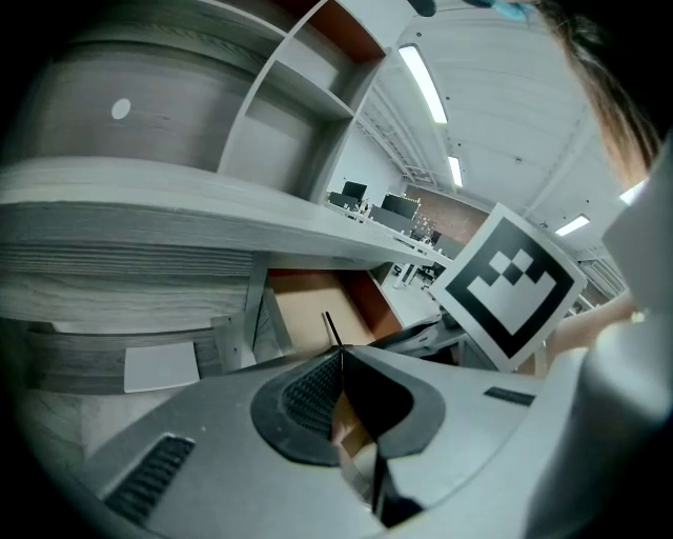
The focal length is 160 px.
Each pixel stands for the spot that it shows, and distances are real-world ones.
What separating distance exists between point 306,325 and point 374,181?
4632 mm

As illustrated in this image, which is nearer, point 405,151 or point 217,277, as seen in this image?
point 217,277

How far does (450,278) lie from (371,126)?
13.456 feet

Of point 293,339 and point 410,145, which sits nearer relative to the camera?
point 293,339

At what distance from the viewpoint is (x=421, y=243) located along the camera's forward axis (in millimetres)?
2084

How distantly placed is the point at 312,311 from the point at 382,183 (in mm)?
4849

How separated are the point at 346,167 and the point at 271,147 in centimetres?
357.7

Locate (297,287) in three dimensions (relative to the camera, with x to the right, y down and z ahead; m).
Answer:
(-0.059, 0.029, 0.223)

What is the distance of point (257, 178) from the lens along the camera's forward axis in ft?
1.246

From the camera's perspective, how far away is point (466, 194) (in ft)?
11.863

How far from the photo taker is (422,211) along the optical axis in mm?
4535

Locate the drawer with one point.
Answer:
(317, 306)

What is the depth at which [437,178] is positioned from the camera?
3758mm

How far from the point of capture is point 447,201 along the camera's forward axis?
4.013m

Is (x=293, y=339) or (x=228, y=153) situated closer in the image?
(x=293, y=339)

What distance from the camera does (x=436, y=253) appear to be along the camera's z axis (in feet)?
6.170

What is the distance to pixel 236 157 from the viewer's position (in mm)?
317

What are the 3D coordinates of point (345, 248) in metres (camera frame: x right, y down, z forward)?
(0.004, -0.010, 0.084)
